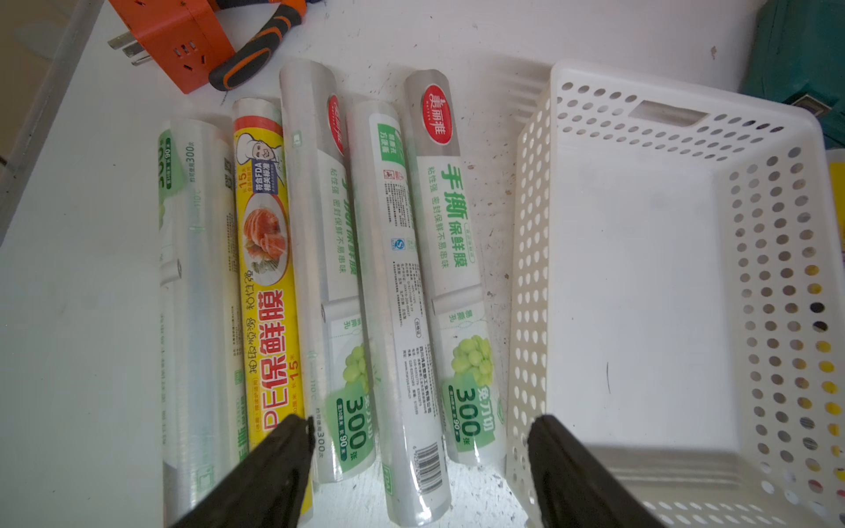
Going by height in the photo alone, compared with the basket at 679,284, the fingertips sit lower.
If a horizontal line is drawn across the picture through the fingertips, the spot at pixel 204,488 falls below it.
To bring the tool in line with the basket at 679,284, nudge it right.
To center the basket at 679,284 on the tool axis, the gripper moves 266 mm to the right and 69 mm down.
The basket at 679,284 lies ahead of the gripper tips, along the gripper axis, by 199 mm.
